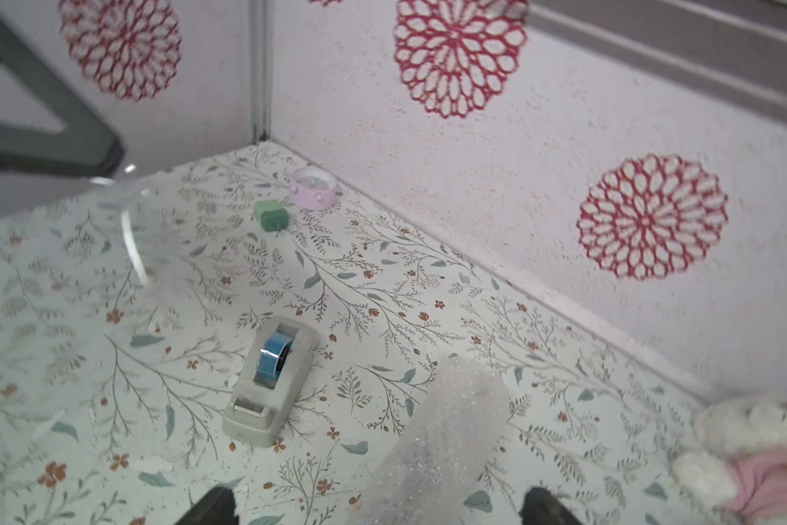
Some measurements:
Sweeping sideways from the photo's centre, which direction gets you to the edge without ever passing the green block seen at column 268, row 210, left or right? right
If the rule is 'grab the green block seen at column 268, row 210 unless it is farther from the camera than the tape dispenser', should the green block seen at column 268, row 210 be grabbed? no
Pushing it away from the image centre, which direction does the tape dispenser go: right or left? left
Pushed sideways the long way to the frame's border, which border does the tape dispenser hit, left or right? right
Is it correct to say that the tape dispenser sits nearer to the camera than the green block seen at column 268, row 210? yes
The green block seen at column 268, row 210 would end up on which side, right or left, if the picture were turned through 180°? right
